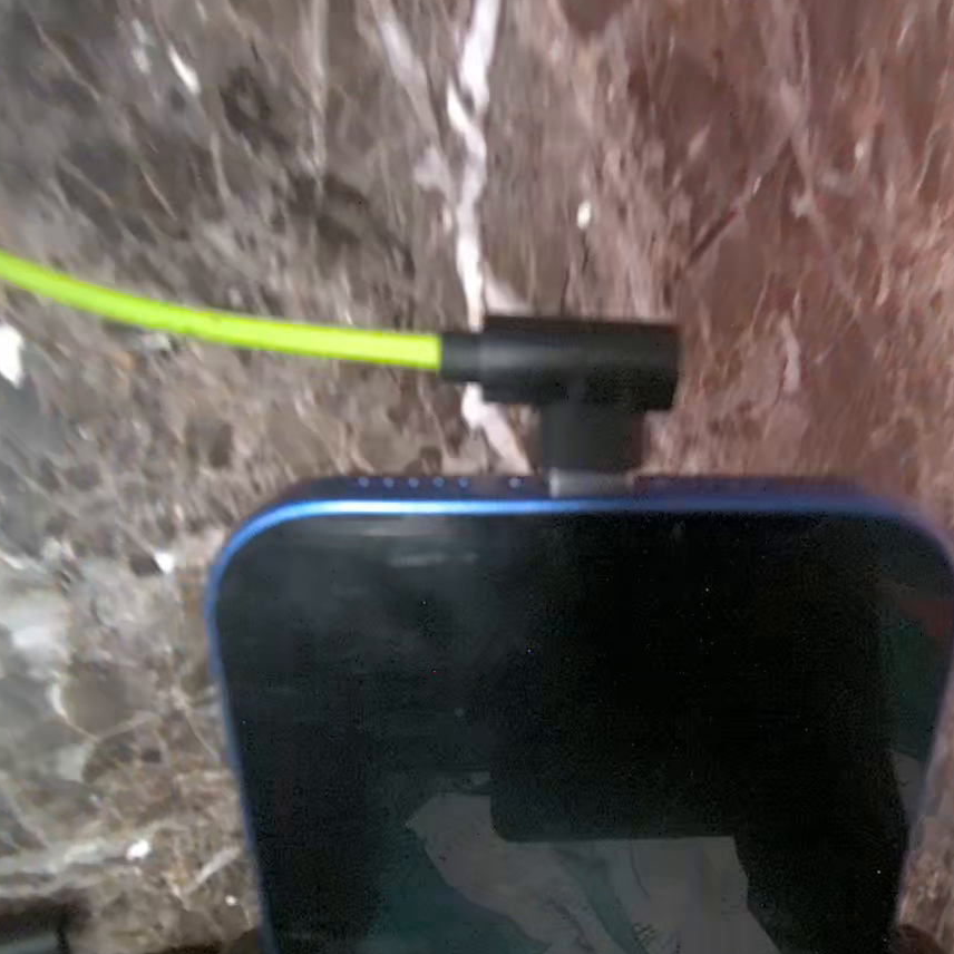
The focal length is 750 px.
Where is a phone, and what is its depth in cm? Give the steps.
Location: (582, 718)
Endpoints: (247, 833), (912, 833)
Size in the image = 912 - 247 = 665 px
Physical size ~ 6.5 cm
Depth = focal length * physical size / size in the image = 750 * 6.5 / 665 = 7.3 cm
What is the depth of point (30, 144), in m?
0.115
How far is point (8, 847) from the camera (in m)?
0.129
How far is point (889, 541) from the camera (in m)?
0.064
